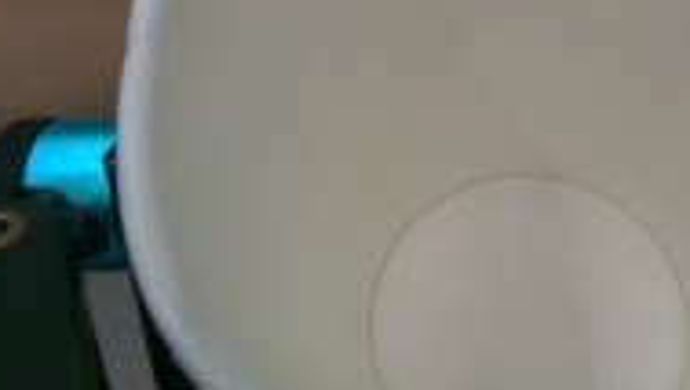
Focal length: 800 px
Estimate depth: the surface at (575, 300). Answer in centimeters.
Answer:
11.5
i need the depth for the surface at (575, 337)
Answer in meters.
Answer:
0.116
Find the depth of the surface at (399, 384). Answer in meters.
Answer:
0.119
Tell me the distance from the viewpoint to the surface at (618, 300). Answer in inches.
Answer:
4.4
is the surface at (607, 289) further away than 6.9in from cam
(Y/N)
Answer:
N.
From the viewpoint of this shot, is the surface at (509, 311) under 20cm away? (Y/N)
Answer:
Y.
